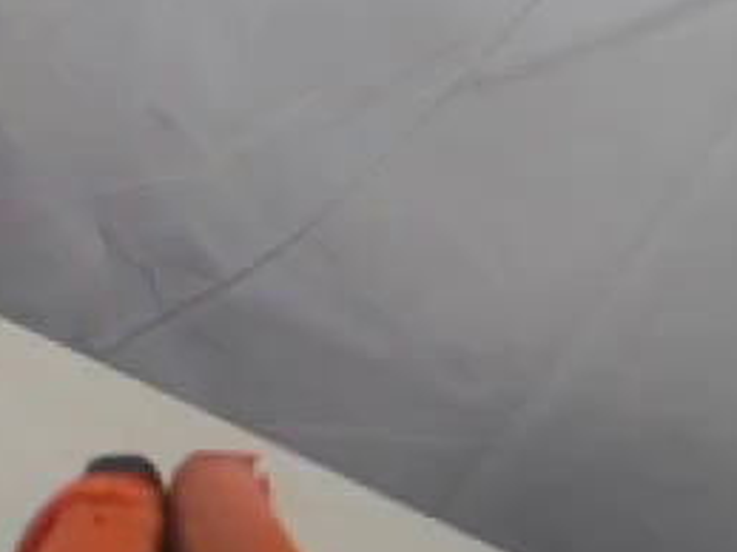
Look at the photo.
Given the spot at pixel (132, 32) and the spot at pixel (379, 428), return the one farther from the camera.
spot at pixel (379, 428)
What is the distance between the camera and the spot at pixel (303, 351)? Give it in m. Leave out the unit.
0.904
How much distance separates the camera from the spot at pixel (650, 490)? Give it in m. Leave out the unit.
0.960
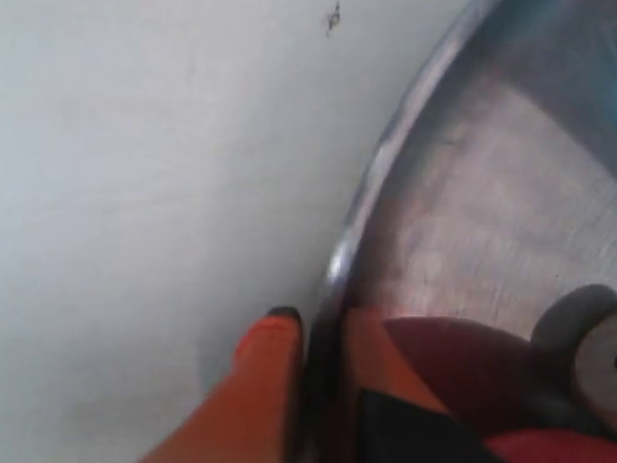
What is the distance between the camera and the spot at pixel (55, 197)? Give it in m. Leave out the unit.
0.128
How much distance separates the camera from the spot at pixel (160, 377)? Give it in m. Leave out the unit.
0.138
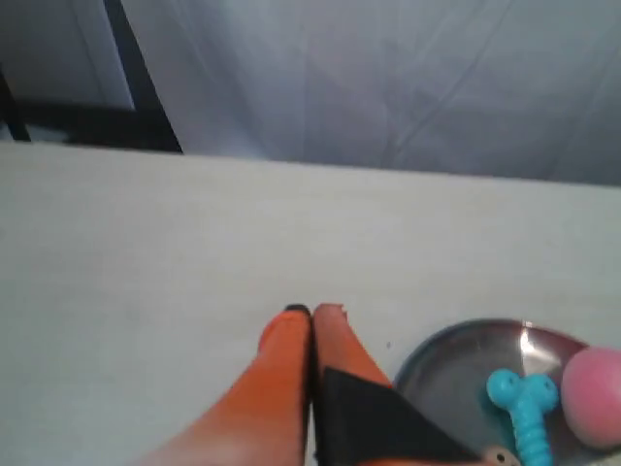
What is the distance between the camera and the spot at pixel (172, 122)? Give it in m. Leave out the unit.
0.818
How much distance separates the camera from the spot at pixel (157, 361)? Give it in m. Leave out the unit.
0.443
